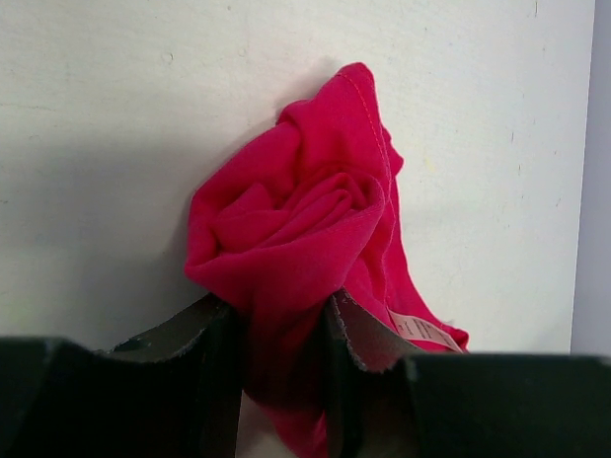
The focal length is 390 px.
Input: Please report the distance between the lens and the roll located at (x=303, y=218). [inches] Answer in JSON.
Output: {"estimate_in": 5.4}
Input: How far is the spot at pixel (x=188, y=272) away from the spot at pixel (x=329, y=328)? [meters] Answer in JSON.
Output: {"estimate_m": 0.053}
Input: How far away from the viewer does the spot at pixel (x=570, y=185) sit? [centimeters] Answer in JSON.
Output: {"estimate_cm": 50.7}
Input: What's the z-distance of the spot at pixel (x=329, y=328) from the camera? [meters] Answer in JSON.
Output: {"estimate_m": 0.091}
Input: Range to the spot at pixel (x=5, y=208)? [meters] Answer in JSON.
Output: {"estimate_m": 0.101}
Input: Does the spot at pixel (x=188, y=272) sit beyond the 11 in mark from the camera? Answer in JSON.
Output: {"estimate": false}
